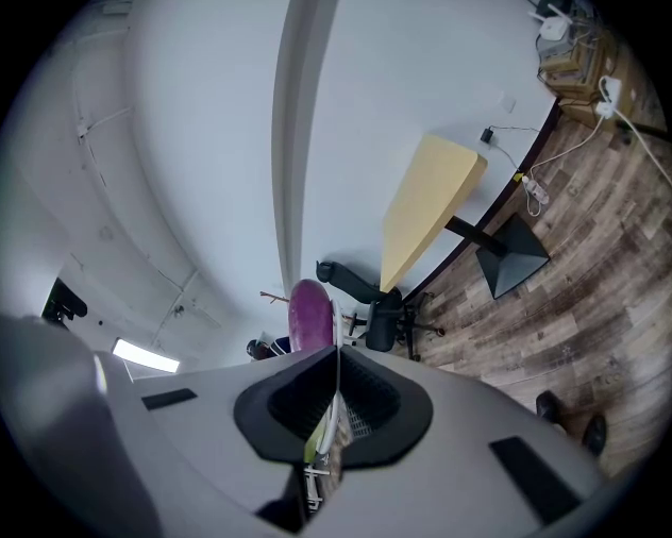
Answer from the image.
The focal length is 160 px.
what is distance of pixel (454,309) to the camera
Measure in feet.
=> 3.4 ft.
depth of pixel (273,234)
Measure in feet.
=> 4.1 ft.
Relative to the camera, is pixel (265,282) nearer than pixel (217,163)? Reply YES or NO.
=> NO.
Quick one: depth of pixel (331,183) in feet?
=> 3.2 ft.
